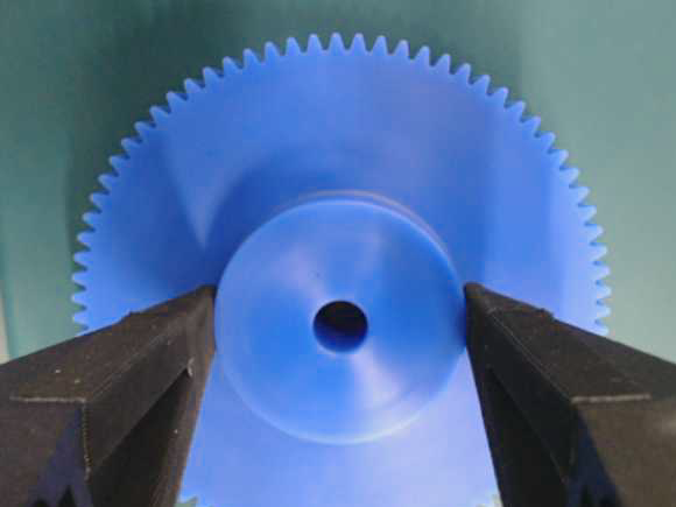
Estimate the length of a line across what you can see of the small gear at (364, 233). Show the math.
True span: about 12.3 cm
Endpoints: (192, 498), (469, 72)
Span in pixels = sqrt((469 - 192)^2 + (498 - 72)^2) = 508 px
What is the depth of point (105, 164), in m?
0.183
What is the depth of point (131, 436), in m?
0.134
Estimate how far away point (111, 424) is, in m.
0.108
